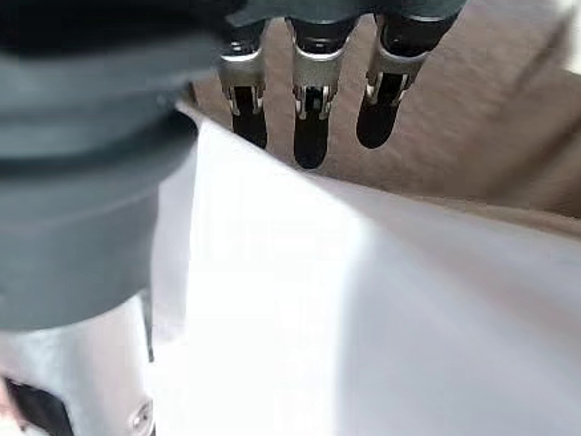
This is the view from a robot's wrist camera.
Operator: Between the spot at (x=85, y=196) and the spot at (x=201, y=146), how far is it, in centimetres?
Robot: 5.9 cm
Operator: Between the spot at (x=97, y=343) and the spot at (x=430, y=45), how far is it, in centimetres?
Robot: 11.3 cm
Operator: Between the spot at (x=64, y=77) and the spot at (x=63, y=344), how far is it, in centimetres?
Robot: 4.3 cm
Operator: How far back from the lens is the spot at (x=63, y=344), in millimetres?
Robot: 64 mm
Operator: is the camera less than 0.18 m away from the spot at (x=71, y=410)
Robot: yes
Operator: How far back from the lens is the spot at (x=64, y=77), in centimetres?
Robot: 4.4 cm
